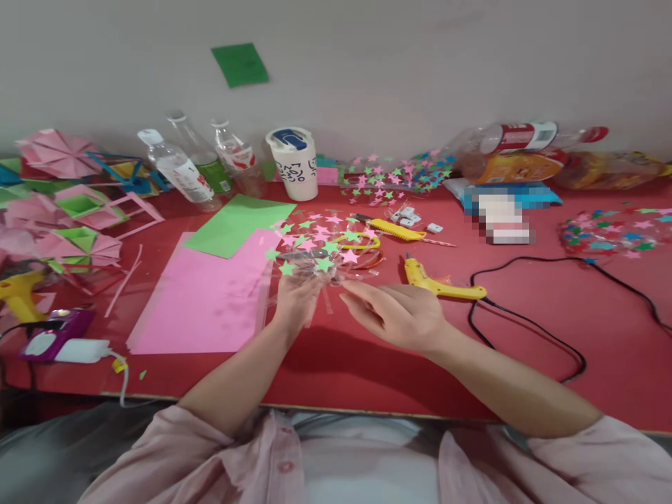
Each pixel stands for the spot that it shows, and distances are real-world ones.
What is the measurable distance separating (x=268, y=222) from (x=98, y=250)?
329 mm

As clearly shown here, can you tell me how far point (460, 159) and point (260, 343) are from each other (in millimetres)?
621

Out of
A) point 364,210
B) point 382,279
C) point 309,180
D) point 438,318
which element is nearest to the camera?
point 438,318

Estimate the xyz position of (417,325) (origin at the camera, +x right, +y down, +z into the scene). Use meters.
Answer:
(0.063, 0.077, 0.183)

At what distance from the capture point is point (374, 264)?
0.429 metres

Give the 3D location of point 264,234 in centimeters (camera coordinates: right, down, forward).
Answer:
(-15.7, -5.0, 46.8)

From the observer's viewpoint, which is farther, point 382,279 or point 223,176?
point 223,176

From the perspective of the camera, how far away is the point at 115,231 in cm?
48.3

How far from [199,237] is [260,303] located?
0.251 metres

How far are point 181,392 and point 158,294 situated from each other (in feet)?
0.692

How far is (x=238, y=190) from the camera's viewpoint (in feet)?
1.707

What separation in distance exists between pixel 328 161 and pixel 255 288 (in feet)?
1.365

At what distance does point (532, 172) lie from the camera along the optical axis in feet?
1.605

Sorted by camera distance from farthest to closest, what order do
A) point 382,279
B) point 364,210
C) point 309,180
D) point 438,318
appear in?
point 364,210 → point 309,180 → point 382,279 → point 438,318

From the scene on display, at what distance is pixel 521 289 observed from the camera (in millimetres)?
400

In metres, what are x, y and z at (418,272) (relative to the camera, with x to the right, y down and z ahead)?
(0.140, 0.046, 0.395)

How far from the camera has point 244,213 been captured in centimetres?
50.4

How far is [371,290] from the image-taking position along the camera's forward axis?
0.195 metres

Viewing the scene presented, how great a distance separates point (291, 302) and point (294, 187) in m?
0.334

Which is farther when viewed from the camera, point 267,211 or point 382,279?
point 267,211

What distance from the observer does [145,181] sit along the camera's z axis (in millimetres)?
504

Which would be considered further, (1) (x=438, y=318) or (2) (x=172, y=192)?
(2) (x=172, y=192)

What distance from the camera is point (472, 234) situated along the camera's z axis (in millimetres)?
465
